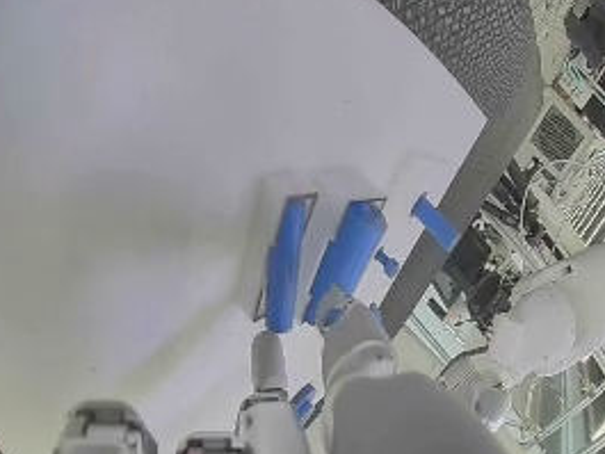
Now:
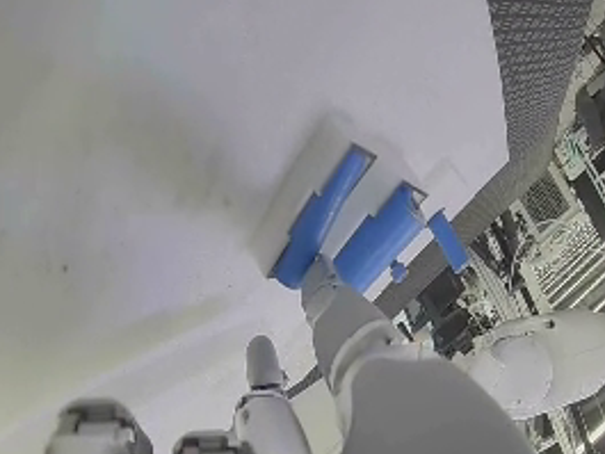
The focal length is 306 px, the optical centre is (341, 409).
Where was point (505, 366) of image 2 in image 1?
[525, 325]
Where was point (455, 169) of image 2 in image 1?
[424, 155]
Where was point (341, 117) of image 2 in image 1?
[278, 175]
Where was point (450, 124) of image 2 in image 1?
[398, 122]
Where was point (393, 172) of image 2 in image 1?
[340, 198]
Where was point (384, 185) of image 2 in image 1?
[335, 213]
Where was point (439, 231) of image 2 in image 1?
[425, 217]
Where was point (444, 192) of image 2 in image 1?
[417, 181]
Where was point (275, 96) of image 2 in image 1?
[211, 194]
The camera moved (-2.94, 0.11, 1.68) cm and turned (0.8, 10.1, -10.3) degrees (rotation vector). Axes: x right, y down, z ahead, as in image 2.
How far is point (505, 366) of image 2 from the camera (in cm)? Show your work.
Match in image 1: (525, 325)
Lens distortion: too large to triangulate
Estimated depth ≈ 34.5 cm
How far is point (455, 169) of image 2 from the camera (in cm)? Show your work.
Match in image 1: (424, 155)
Lens distortion: too large to triangulate
Estimated depth ≈ 18.5 cm
